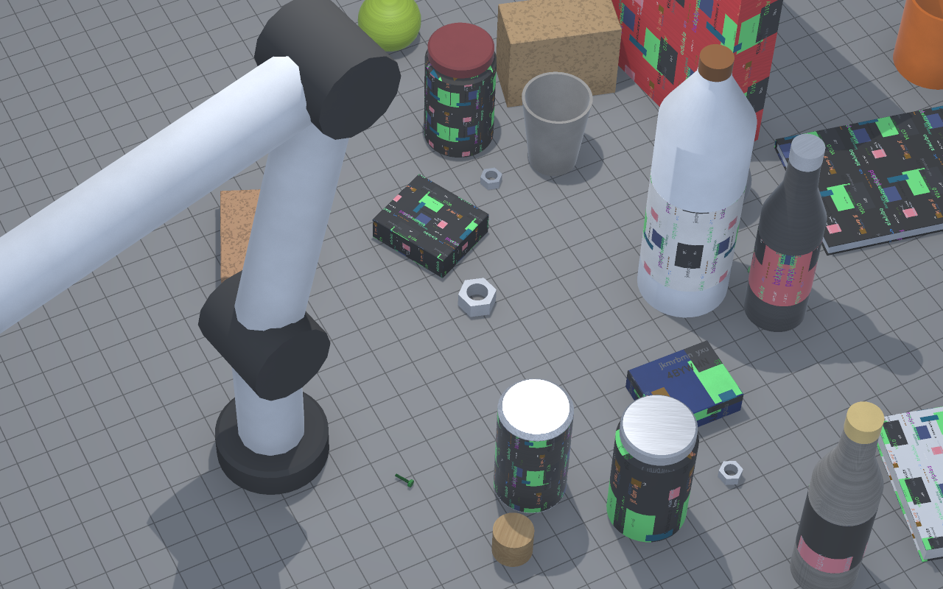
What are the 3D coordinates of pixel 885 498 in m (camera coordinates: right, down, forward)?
(0.374, 0.185, 2.060)

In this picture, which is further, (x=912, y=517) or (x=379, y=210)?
(x=379, y=210)

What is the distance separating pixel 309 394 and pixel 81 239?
0.48 meters

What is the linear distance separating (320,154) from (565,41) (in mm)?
575

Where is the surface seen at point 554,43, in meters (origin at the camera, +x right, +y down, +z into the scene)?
(0.083, -0.252, 2.286)

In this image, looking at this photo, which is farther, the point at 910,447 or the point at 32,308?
the point at 910,447

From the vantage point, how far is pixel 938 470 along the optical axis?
6.744 ft

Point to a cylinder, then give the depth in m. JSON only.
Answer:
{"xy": [513, 540], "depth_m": 1.987}

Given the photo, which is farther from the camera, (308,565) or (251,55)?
(251,55)

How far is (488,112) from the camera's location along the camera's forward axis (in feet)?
7.43

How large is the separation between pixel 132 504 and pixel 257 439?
0.427 ft

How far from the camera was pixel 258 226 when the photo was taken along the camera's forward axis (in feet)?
6.04

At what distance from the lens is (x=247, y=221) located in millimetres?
2210

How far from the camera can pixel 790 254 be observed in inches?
82.03

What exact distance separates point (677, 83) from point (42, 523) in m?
0.77

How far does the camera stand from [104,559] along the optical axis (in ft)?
6.57

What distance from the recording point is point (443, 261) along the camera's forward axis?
7.172 feet

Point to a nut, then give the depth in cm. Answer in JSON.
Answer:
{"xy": [479, 289], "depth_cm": 218.8}

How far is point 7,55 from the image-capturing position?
93.59 inches
